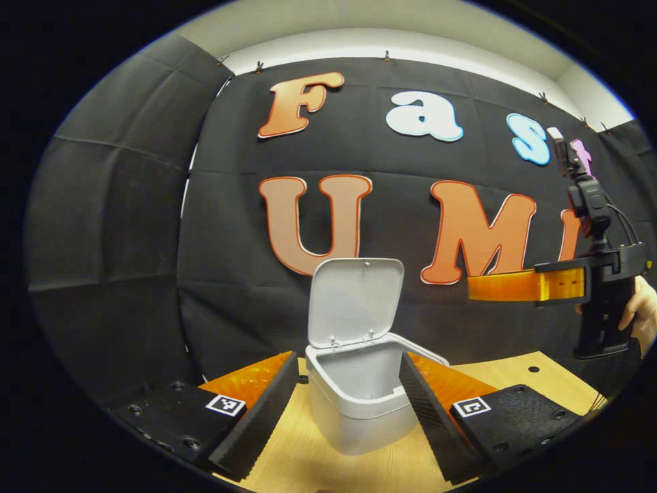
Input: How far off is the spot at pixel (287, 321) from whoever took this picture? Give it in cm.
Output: 67.6 cm
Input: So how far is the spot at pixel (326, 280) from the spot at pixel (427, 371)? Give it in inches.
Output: 11.1 in
